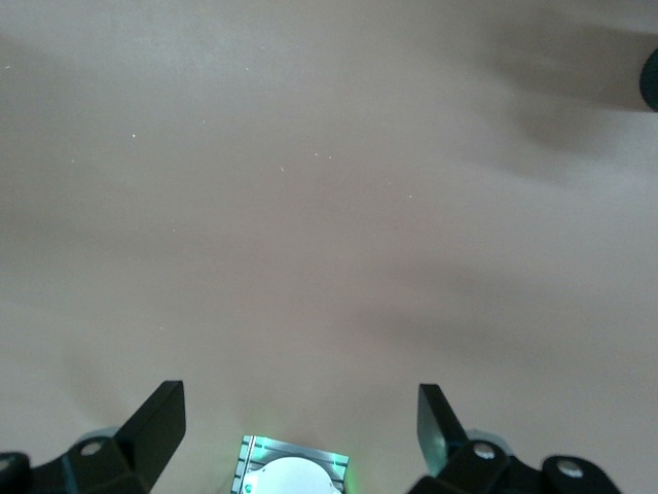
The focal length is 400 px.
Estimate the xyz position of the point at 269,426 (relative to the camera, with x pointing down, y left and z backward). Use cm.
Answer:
(32.0, 11.1, -71.3)

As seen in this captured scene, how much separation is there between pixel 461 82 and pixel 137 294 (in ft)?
1.939

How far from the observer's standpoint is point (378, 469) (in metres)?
0.735

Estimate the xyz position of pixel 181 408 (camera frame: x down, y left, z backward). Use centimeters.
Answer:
(5.9, 5.6, -14.7)

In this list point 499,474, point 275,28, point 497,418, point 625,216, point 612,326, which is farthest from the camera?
point 497,418

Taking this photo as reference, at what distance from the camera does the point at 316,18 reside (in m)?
0.529

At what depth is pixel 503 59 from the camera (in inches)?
21.21

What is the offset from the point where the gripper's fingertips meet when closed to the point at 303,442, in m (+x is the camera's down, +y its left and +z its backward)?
(0.292, 0.040, -0.557)

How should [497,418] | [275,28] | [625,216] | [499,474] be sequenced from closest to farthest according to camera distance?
[499,474], [275,28], [625,216], [497,418]

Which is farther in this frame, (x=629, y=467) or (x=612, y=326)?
(x=629, y=467)

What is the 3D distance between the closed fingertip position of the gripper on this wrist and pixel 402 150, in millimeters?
472

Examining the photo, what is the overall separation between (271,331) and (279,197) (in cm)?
22.5

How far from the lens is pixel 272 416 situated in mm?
706

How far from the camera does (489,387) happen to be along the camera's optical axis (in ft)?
2.234

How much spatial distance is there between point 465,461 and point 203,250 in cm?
57.5

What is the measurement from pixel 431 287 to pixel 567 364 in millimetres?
277

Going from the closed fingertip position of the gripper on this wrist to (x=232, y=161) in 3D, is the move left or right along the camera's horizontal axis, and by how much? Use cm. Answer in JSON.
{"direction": "left", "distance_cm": 13.4}

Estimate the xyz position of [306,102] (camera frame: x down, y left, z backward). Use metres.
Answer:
(-0.206, 0.035, -0.559)

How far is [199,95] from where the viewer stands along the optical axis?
55.9 centimetres

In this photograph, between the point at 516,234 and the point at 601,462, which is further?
the point at 601,462

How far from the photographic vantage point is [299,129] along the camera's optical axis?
1.868 feet

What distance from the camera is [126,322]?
2.168ft

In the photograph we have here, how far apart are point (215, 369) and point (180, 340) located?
7.9 cm

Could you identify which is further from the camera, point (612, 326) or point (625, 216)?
point (612, 326)

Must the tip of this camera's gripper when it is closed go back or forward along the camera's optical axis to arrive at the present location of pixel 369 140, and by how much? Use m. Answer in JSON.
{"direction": "forward", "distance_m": 0.408}

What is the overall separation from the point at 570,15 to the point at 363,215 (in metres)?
0.381

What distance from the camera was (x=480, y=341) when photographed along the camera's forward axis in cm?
65.7
